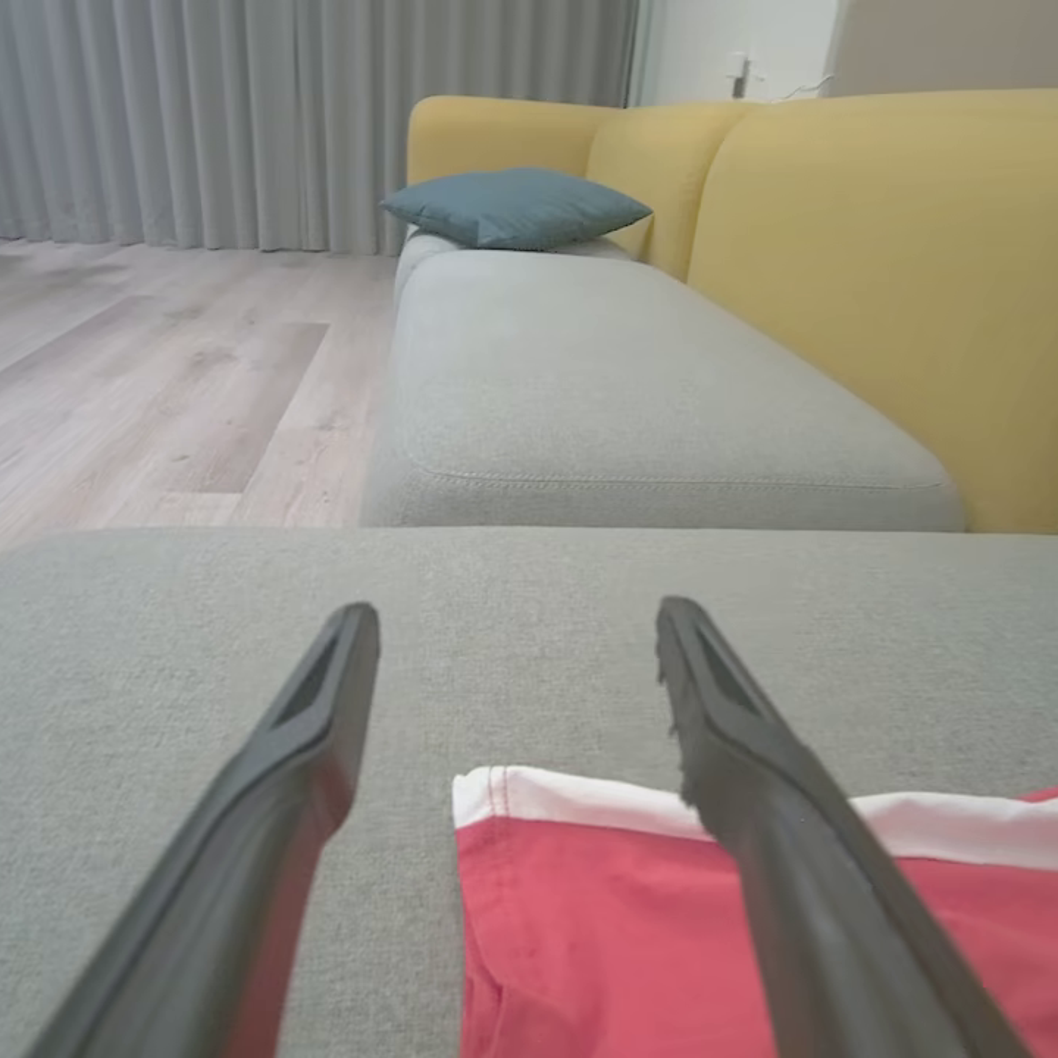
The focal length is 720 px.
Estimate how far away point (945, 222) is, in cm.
76.3
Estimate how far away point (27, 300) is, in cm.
231.4
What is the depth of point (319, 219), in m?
3.405
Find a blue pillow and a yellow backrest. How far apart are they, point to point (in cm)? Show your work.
Blue pillow: at (515, 206), depth ~ 156.6 cm
Yellow backrest: at (1044, 293), depth ~ 63.2 cm
Difference across the image ~ 71.6 cm
Depth difference = 156.6 - 63.2 = 93.4 cm
Straight-line distance = sqrt(difference across the image**2 + depth difference**2) = sqrt(71.6**2 + 93.4**2) = 117.7 cm
